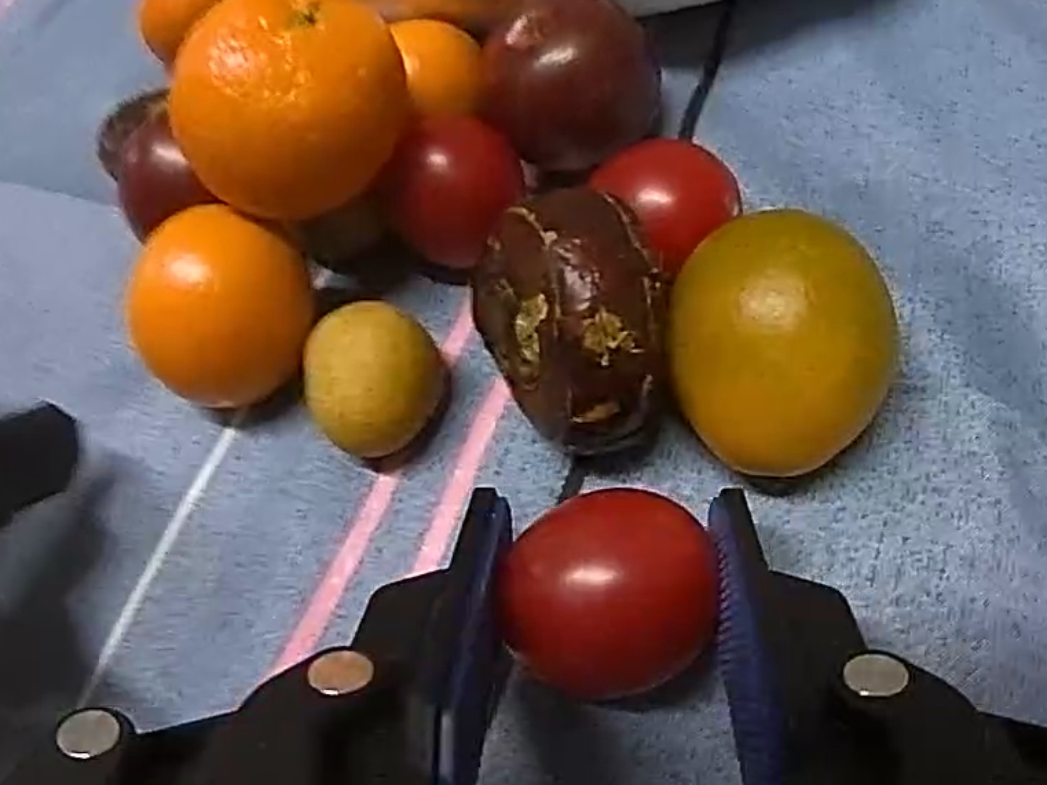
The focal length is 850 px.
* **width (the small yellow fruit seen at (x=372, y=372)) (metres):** 0.026
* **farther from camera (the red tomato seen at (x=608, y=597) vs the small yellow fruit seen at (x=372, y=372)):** small yellow fruit
